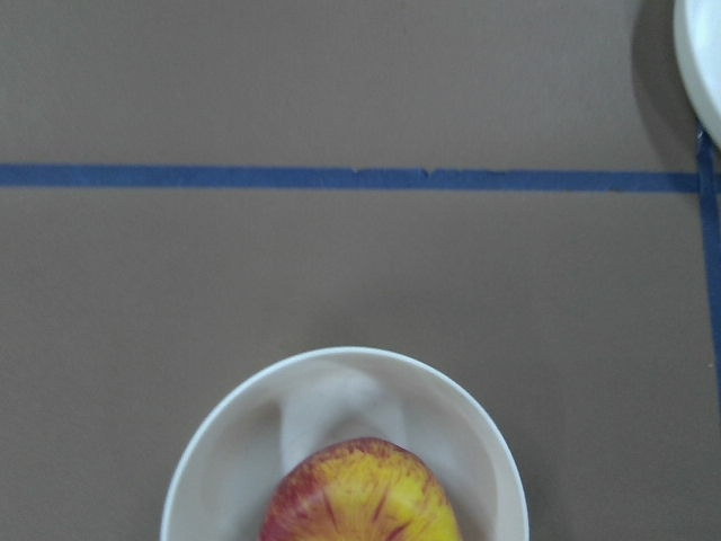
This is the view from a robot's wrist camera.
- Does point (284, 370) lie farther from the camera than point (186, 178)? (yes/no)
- No.
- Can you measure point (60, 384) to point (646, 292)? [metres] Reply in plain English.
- Close to 0.248 m.
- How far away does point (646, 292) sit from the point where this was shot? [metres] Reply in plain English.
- The depth is 0.231 m.
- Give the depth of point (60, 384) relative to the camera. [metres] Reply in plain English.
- Somewhere near 0.205 m.
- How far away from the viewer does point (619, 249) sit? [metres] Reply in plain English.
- Depth: 0.233 m.
